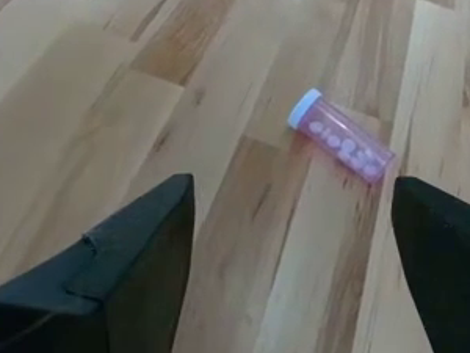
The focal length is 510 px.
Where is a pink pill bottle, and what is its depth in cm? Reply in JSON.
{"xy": [318, 118], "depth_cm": 29.9}
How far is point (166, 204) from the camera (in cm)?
8.7
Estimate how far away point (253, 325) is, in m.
0.237
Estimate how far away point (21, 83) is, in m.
0.298
